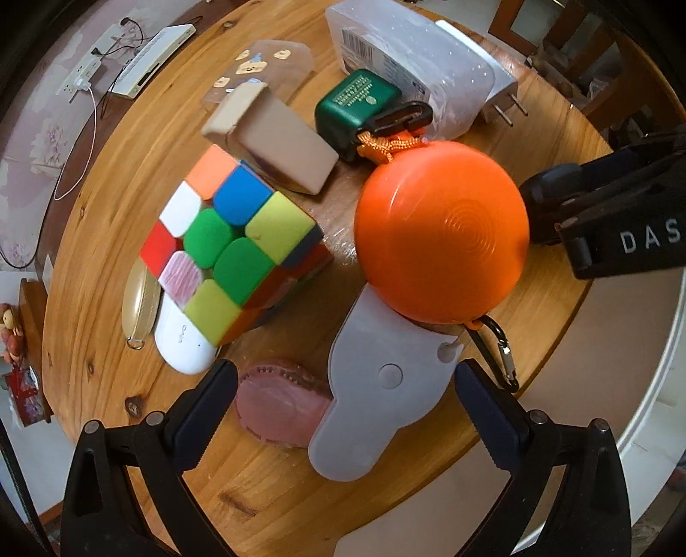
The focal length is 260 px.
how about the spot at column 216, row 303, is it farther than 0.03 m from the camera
Yes.
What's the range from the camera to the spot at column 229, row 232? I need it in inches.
Around 3.2 in.
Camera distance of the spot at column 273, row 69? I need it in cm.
Around 10.7 cm.
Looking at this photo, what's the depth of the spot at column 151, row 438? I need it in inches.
Around 2.0 in.
